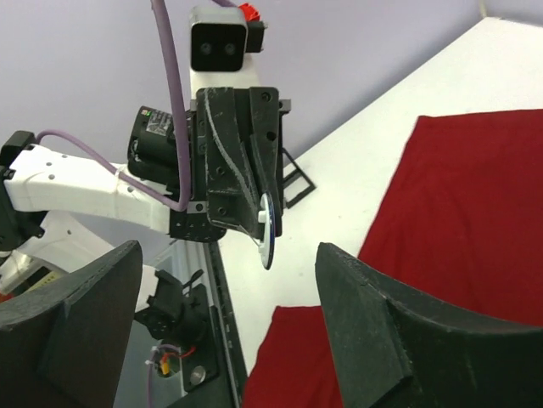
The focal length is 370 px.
The z-distance from the camera to the surface at column 353, row 24 is 72.1 cm.
Of the surface at column 5, row 219 and the surface at column 522, row 104, the one nearer the lens is the surface at column 5, row 219.
In the depth comparison of the surface at column 276, row 372 and the surface at column 219, row 177, the closer one is the surface at column 219, row 177.
Going straight from the surface at column 219, row 177 to the surface at column 199, row 231 covers 14.8 cm.
